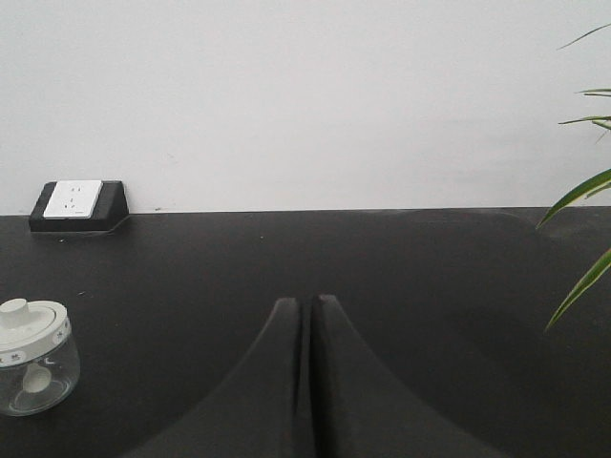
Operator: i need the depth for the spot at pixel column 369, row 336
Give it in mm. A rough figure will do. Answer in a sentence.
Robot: The spot at pixel column 369, row 336 appears at a camera distance of 532 millimeters.
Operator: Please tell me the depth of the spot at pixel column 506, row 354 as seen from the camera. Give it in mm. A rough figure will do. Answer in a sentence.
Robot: Relative to the camera, the spot at pixel column 506, row 354 sits at a depth of 498 millimeters.
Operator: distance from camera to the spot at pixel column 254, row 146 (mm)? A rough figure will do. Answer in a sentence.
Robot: From the viewpoint of this photo, the spot at pixel column 254, row 146 is 883 millimeters away.
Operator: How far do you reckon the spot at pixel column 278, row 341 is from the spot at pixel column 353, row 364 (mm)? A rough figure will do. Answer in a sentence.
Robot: A straight line from the spot at pixel column 278, row 341 to the spot at pixel column 353, row 364 would be 17 millimeters long.
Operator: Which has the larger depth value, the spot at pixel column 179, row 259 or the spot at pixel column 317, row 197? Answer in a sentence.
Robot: Between the spot at pixel column 179, row 259 and the spot at pixel column 317, row 197, the one lying at greater depth is the spot at pixel column 317, row 197.
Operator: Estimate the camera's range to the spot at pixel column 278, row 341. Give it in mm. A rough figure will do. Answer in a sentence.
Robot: The spot at pixel column 278, row 341 lies at roughly 94 millimeters from the camera.
